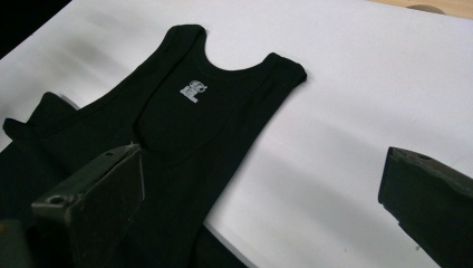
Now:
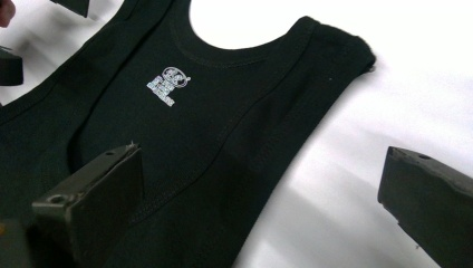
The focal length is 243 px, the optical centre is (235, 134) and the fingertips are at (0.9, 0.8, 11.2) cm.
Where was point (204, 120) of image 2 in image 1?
[215, 109]
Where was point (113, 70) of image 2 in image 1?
[157, 83]
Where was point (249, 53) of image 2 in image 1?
[241, 72]
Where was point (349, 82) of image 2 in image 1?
[293, 87]
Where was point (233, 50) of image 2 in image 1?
[232, 71]
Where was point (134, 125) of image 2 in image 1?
[172, 114]
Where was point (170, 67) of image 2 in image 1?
[194, 80]
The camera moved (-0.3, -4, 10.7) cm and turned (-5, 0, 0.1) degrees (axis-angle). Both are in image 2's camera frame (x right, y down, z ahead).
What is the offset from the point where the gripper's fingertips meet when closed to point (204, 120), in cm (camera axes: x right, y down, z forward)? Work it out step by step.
Same point in image 1: (215, 109)
Lens distortion: small
Corrected for the turn = (215, 109) rotated by (5, 0, -0.1) degrees = (215, 87)
Parallax in y = 87 − 120 = -33 px
Pixels from centre = 87 − 134 = -47 px
Depth = (focal length × move down − pixels from centre × move ahead) ÷ parallax = (243 × (-4) − (-47) × 10.7) ÷ (-33) = (-972 − (-502.9)) ÷ (-33) = -469.1 ÷ (-33) = 14.2 cm
Right of the camera = (x − centre x) × depth ÷ focal length = (204 − 235) × 14.2 ÷ 243 = -1.8 cm
Down from the camera = (y − centre y) × depth ÷ focal length = (120 − 134) × 14.2 ÷ 243 = -0.8 cm
Offset = (right, down, depth) − fingertips = (-1.8, -0.8, 14.2) − (0.9, 0.8, 11.2) = (-2.7, -1.6, 3.0) cm
Between the fingers? no
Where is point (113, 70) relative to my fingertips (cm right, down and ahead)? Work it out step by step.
Same point in image 1: (157, 83)
Lens distortion: small
Corrected for the turn = (157, 83) rotated by (5, 0, -0.1) degrees = (155, 61)
Parallax in x = 155 − 113 = 42 px
Pixels from centre = 155 − 235 = -80 px
Depth = (focal length × move right − pixels from centre × move ahead) ÷ parallax = (243 × (-0.3) − (-80) × 10.7) ÷ 42 = (-72.9 − (-856)) ÷ 42 = 783.1 ÷ 42 = 18.6 cm
Right of the camera = (x − centre x) × depth ÷ focal length = (113 − 235) × 18.6 ÷ 243 = -9.3 cm
Down from the camera = (y − centre y) × depth ÷ focal length = (70 − 134) × 18.6 ÷ 243 = -4.9 cm
Offset = (right, down, depth) − fingertips = (-9.3, -4.9, 18.6) − (0.9, 0.8, 11.2) = (-10.2, -5.7, 7.4) cm
Between the fingers? no
